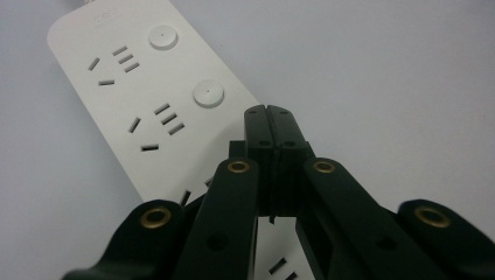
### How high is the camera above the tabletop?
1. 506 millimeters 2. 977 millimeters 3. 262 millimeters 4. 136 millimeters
4

